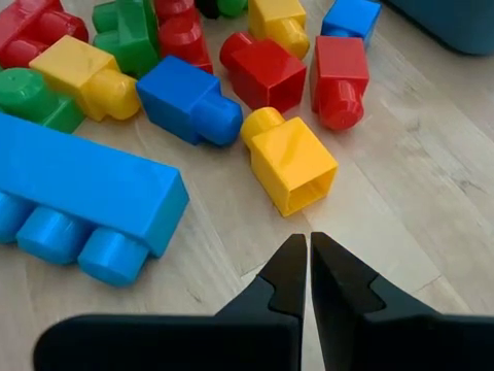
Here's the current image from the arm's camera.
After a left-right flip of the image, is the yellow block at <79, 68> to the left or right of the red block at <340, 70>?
right
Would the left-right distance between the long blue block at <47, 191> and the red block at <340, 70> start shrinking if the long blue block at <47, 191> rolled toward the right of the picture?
yes
